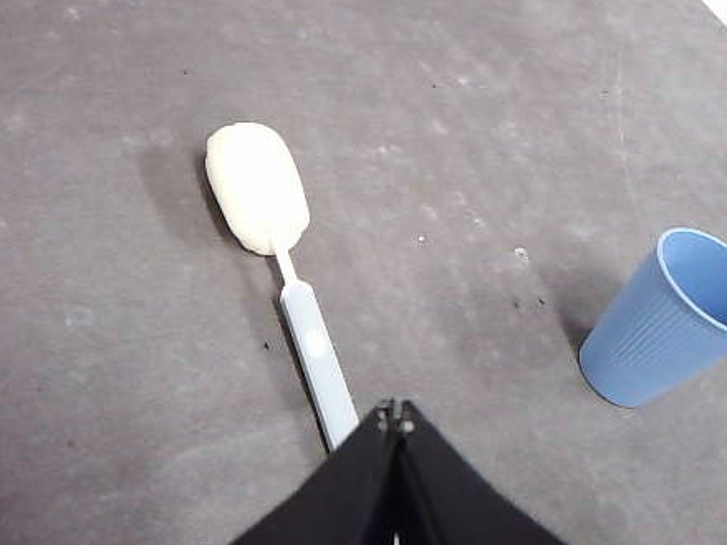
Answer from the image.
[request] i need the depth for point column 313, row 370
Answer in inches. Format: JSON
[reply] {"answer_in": 16.2}
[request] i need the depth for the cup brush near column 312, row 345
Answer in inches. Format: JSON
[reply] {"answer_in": 16.5}
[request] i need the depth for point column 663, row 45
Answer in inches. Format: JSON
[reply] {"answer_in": 35.3}
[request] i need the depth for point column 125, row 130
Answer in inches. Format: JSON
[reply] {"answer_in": 19.2}
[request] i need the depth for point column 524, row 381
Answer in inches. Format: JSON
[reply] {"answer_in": 18.9}
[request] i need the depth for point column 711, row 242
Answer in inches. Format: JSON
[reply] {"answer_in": 18.0}
